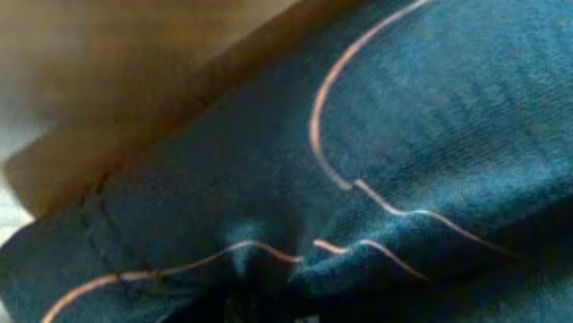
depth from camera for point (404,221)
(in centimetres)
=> ~8.7 centimetres
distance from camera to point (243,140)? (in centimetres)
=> ~7.5 centimetres
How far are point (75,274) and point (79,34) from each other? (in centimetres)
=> ~3.5 centimetres
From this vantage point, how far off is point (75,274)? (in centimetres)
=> ~8.5 centimetres
